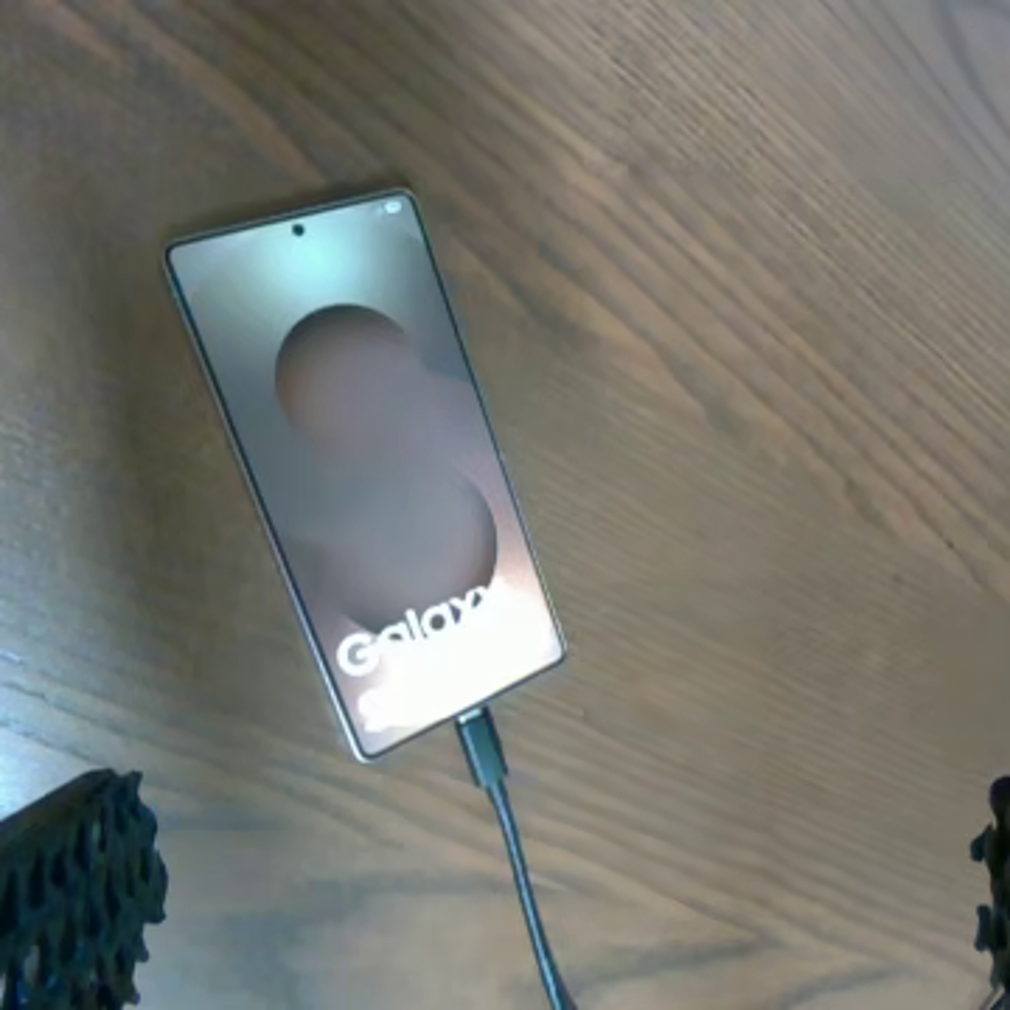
The photo places the phone seen at [312, 293] at a depth of 10.5 inches.
From the image, the width of the phone seen at [312, 293] is estimated at 2.9 inches.
The real-world length of the phone seen at [312, 293] comes to approximately 6.3 inches.
